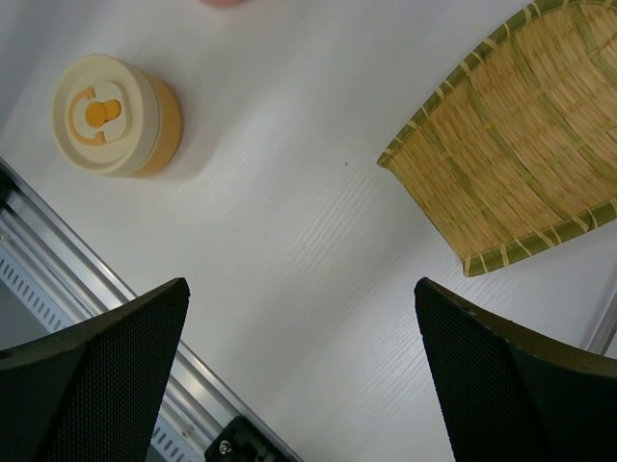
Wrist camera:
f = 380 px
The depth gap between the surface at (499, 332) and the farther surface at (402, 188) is 25.7 centimetres.
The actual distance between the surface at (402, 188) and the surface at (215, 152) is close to 19.8 centimetres.
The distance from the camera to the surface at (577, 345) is 31.7 centimetres.
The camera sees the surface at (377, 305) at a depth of 36.3 centimetres.
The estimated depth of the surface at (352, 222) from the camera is 36.4 centimetres.
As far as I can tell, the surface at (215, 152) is 40.1 centimetres from the camera.
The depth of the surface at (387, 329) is 36.2 centimetres.
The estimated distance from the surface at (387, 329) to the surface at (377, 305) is 2.5 centimetres.
